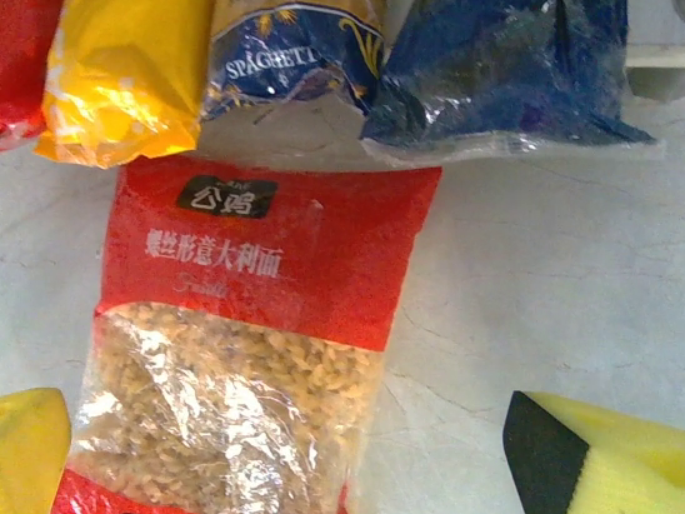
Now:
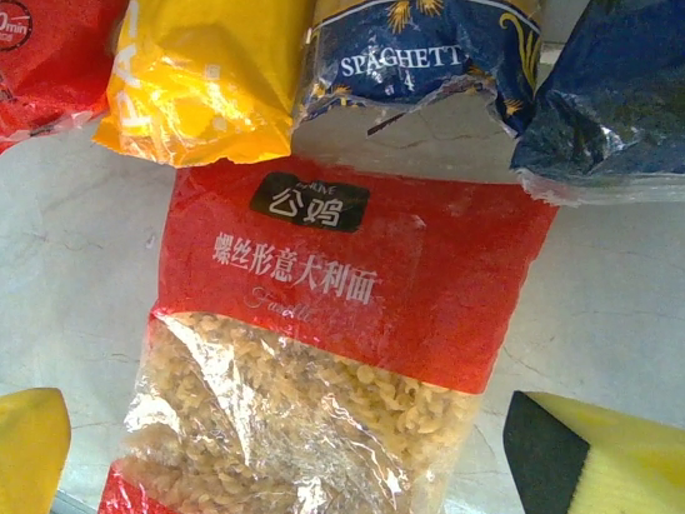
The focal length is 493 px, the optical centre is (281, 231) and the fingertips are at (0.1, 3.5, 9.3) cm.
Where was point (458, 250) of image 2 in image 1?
[351, 226]
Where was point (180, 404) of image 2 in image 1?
[124, 394]
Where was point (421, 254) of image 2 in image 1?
[320, 231]
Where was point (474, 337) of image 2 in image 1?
[371, 299]
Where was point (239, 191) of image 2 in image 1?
[167, 193]
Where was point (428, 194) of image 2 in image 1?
[326, 183]
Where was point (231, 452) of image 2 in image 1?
[171, 432]
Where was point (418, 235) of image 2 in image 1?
[316, 216]
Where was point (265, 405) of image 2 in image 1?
[196, 380]
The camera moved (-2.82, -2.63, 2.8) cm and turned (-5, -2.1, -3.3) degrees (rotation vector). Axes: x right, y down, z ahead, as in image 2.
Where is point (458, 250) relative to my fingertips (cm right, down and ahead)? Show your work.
Match in image 1: (351, 226)
Lens distortion: small
Without the rotation = (351, 226) rotated by (5, 2.1, 3.3) degrees = (371, 187)
Disparity in x = 371 − 458 = -87 px
Pixels from centre = 371 − 281 = 90 px
Depth = (focal length × move right − pixels from centre × move ahead) ÷ disparity = (493 × (-2.82) − 90 × 2.8) ÷ (-87) = (-1390.26 − 252) ÷ (-87) = -1642.26 ÷ (-87) = 18.9 cm
Right of the camera = (x − centre x) × depth ÷ focal length = (458 − 281) × 18.9 ÷ 493 = 6.8 cm
Down from the camera = (y − centre y) × depth ÷ focal length = (250 − 231) × 18.9 ÷ 493 = 0.7 cm
Offset = (right, down, depth) − fingertips = (6.8, 0.7, 18.9) − (0.1, 3.5, 9.3) = (6.7, -2.8, 9.6) cm
Between the fingers? no
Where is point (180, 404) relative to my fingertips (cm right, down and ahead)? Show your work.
Match in image 1: (124, 394)
Lens distortion: small
Without the rotation = (124, 394) rotated by (5, 2.1, 3.3) degrees = (140, 338)
Disparity in y = 338 − 404 = -66 px
Pixels from centre = 338 − 231 = 107 px
Depth = (focal length × move down − pixels from centre × move ahead) ÷ disparity = (493 × (-2.63) − 107 × 2.8) ÷ (-66) = (-1296.59 − 299.6) ÷ (-66) = -1596.19 ÷ (-66) = 24.2 cm
Right of the camera = (x − centre x) × depth ÷ focal length = (180 − 281) × 24.2 ÷ 493 = -5.0 cm
Down from the camera = (y − centre y) × depth ÷ focal length = (404 − 231) × 24.2 ÷ 493 = 8.5 cm
Offset = (right, down, depth) − fingertips = (-5.0, 8.5, 24.2) − (0.1, 3.5, 9.3) = (-5.1, 5.0, 14.9) cm
Between the fingers? no
